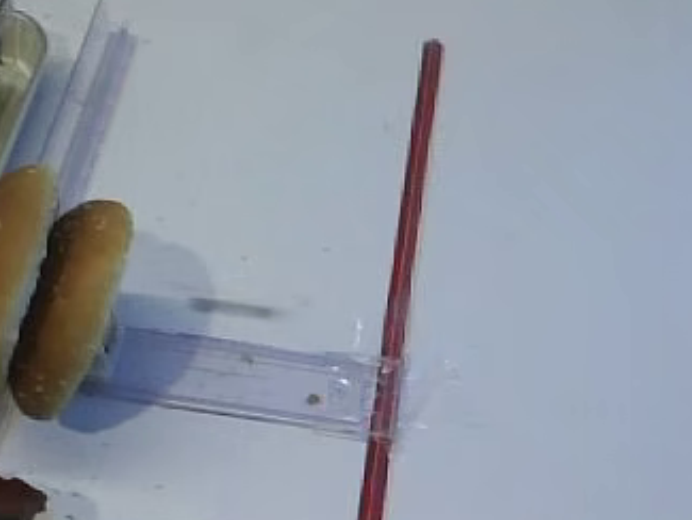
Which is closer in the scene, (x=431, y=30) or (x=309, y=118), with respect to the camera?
(x=309, y=118)

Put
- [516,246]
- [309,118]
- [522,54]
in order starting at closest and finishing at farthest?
[516,246] → [309,118] → [522,54]

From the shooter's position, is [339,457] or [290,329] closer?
[339,457]

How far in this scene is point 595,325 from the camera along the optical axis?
0.492 meters

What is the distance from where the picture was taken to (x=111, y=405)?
0.453 meters

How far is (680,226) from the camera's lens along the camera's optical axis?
0.529 meters

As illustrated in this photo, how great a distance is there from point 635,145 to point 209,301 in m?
0.244

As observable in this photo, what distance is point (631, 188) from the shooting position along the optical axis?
0.542 metres

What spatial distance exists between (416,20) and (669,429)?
0.276m

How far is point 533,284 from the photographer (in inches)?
19.80

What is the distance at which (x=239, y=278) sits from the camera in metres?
0.495

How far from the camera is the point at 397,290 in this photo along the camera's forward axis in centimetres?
49.6

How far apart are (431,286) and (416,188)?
0.196 ft

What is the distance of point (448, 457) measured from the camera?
17.66 inches

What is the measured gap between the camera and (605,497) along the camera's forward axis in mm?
443

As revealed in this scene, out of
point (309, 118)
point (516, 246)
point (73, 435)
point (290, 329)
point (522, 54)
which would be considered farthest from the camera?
point (522, 54)

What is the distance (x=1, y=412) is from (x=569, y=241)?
27.9 centimetres

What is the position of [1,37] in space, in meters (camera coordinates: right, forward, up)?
(-0.167, 0.521, 0.108)

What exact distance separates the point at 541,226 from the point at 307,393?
0.152 m

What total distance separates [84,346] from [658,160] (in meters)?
0.323

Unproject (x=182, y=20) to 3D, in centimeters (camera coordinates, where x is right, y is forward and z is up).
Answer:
(-9.0, 58.8, 13.2)

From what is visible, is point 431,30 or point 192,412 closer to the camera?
point 192,412

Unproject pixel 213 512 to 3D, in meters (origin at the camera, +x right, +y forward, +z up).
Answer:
(-0.055, 0.429, -0.105)
